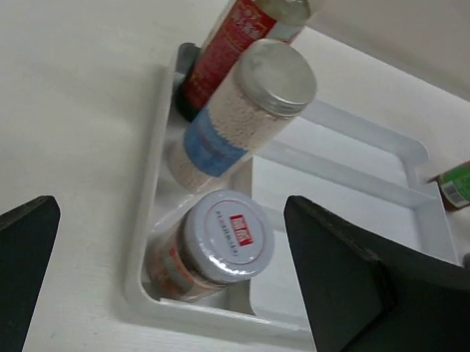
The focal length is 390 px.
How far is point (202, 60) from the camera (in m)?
0.355
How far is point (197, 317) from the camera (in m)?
0.296
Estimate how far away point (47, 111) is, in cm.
35.6
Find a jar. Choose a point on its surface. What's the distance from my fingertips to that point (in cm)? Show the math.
Where the fingertips would meet: at (169, 205), depth ≈ 14.9 cm
Jar: at (220, 246), depth ≈ 24.7 cm
Forward = object depth − fingertip depth = 24.7 − 14.9 = 9.8 cm
Right of the fingertips ≈ 2.9 cm
Down from the fingertips ≈ 3.7 cm
Total distance = √(forward² + right² + down²) = √(9.8² + 2.9² + 3.7²) = 10.9 cm
